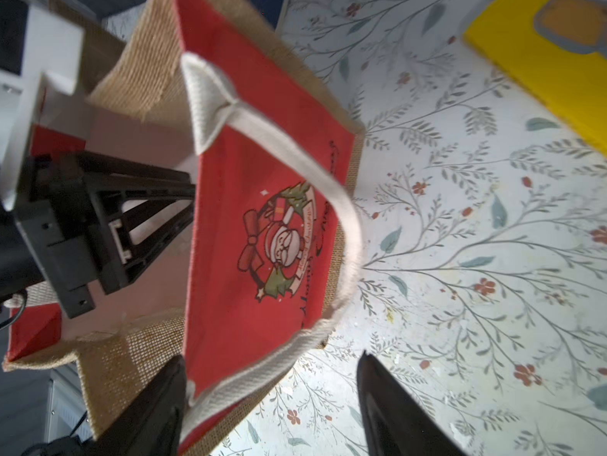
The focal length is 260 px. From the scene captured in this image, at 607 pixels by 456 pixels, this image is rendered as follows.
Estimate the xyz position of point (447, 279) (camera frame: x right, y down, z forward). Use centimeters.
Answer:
(14.4, 4.8, 28.2)

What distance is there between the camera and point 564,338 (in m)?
0.251

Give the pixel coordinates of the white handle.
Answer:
[316, 177]

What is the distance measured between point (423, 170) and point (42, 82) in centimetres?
30.7

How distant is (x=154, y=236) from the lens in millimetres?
169

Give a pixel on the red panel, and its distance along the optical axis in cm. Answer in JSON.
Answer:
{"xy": [265, 236], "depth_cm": 16.9}

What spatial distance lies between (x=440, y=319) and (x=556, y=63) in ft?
0.767

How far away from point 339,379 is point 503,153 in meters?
0.283

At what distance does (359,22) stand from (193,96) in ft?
1.012

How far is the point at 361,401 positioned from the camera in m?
0.098

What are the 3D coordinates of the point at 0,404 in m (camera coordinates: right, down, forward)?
(-0.652, 0.356, 0.493)

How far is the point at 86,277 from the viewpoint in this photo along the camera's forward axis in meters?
0.124

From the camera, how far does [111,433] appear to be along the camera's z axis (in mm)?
58

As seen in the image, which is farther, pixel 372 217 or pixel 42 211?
pixel 372 217

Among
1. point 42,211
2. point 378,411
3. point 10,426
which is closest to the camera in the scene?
point 378,411

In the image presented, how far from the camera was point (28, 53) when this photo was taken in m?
0.096

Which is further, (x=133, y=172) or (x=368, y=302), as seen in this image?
(x=368, y=302)

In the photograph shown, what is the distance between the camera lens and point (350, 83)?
0.320m

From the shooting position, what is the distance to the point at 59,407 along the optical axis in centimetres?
56.8
